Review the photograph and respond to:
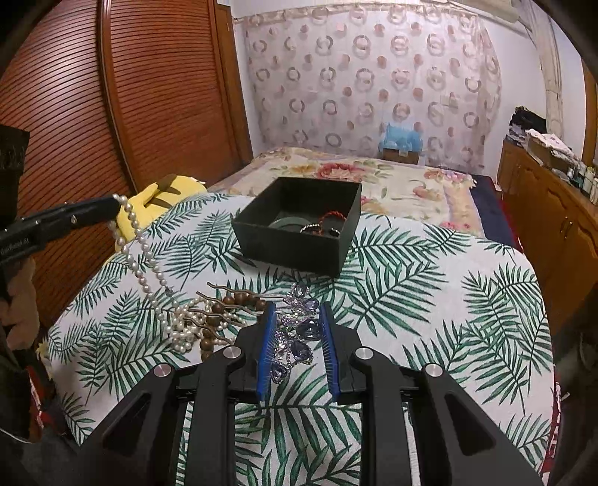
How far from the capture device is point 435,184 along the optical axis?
100.1 cm

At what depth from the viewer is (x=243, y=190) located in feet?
3.360

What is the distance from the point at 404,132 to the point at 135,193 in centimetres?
196.7

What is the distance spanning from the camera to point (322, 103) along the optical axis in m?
1.751

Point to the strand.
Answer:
(142,280)

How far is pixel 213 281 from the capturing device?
269 millimetres

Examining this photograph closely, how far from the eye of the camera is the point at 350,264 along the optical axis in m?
0.263

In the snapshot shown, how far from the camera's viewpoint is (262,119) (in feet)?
6.705

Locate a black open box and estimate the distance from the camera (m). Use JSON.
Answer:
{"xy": [299, 222], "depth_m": 0.333}

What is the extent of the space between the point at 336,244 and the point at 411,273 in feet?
0.327

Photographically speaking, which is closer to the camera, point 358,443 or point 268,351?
point 268,351

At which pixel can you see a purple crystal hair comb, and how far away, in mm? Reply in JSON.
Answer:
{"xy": [297, 337], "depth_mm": 119}

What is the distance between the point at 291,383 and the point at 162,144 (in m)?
1.079

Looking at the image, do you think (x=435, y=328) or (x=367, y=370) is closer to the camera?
(x=367, y=370)

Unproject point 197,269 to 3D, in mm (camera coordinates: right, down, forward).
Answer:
(-135, 23, 288)

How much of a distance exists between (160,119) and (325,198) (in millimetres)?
950

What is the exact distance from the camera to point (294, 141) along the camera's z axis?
2.098m

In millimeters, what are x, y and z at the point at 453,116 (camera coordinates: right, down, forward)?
(1288, -1124, 1337)

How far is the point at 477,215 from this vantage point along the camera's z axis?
0.778 meters

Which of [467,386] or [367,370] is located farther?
[467,386]
